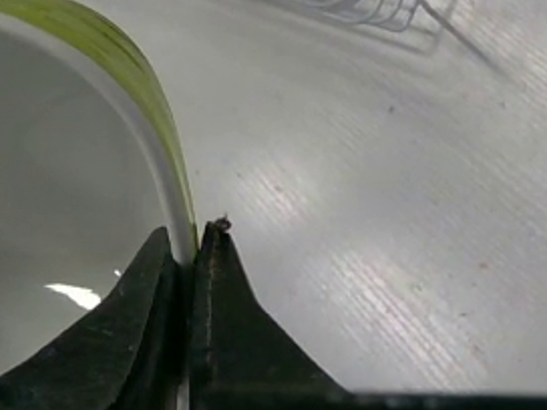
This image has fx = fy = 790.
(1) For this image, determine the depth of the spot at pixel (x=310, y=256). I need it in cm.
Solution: About 48.6 centimetres
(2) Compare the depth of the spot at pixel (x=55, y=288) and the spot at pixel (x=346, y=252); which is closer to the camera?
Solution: The spot at pixel (x=55, y=288)
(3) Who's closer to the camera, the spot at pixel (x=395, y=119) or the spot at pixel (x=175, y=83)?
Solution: The spot at pixel (x=395, y=119)
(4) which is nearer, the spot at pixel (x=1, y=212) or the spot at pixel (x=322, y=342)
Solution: The spot at pixel (x=1, y=212)
